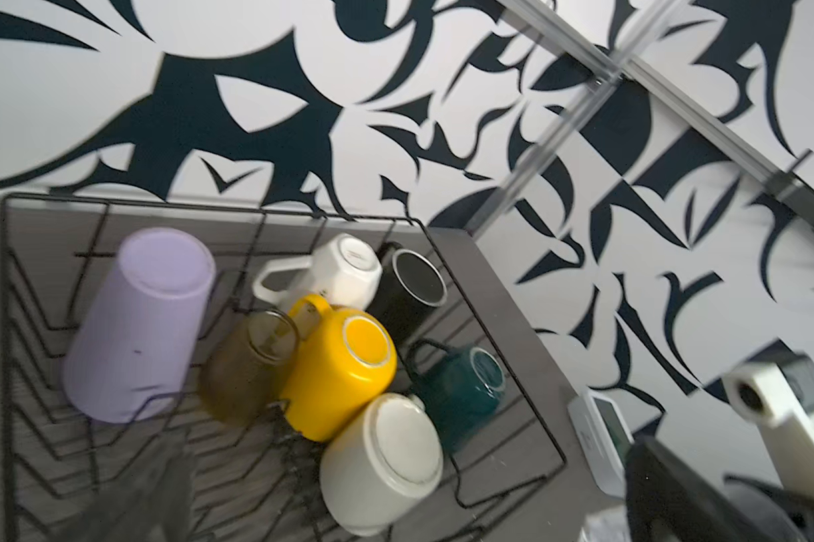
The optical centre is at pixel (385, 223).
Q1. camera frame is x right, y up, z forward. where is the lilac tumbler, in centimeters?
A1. (-19.3, -9.7, 31.0)

